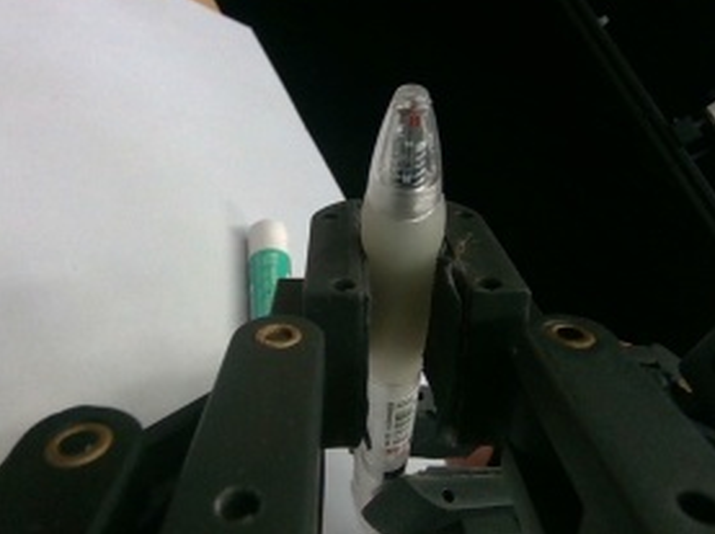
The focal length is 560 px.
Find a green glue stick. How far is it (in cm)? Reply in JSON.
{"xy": [267, 236], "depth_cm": 34.5}
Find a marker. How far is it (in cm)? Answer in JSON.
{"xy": [403, 197], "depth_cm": 8.4}
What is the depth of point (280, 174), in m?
0.453
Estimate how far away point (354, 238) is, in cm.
9.3
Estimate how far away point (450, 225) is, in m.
0.097
